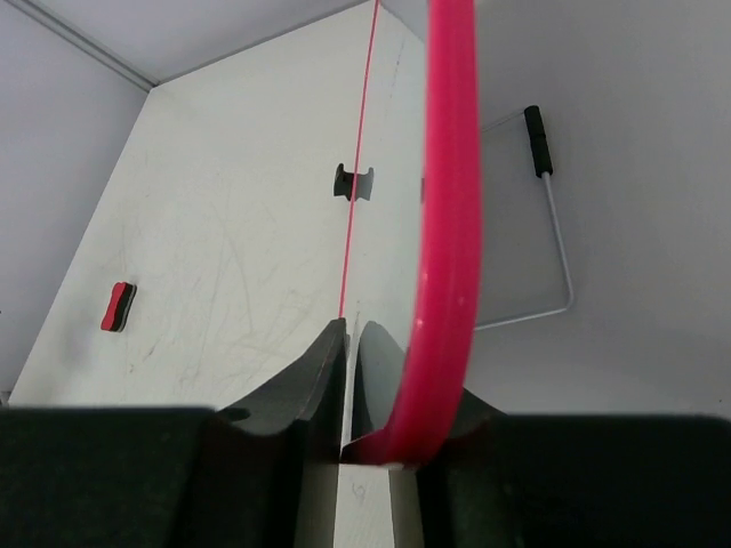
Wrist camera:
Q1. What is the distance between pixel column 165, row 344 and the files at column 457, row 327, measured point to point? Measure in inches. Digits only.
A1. Not in view.

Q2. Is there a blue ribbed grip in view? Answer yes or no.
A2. No.

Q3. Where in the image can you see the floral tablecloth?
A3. Floral tablecloth not visible.

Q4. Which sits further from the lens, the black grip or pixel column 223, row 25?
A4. pixel column 223, row 25

